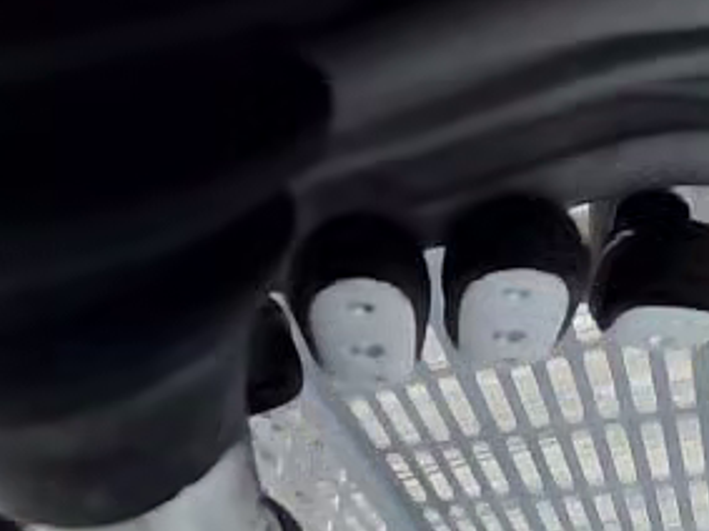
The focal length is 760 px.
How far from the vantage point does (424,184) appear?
0.083 m

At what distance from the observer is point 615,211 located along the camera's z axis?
0.093m

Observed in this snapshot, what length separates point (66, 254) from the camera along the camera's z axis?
55mm

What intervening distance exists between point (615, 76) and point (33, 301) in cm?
5.3

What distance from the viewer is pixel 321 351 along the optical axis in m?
0.092

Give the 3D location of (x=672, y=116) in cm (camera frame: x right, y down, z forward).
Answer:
(3.0, -1.4, 7.5)

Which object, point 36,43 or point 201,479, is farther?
point 201,479

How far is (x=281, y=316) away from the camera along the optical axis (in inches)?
3.90

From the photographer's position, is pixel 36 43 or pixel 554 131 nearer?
pixel 36 43

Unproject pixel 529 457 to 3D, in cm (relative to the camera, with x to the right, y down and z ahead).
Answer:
(7.8, 8.5, 32.7)

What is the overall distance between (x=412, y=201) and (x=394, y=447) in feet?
0.875

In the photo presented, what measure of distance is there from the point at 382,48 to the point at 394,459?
0.953 feet

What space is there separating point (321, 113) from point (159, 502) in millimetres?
39

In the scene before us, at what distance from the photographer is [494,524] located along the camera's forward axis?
35.6 cm

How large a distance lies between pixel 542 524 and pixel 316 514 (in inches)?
4.50

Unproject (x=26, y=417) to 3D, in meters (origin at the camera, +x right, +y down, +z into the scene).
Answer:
(-0.027, 0.013, 0.062)

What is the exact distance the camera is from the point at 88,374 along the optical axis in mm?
61

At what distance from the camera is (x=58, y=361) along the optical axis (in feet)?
0.198

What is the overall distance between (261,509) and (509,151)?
48mm

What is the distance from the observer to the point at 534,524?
349 mm
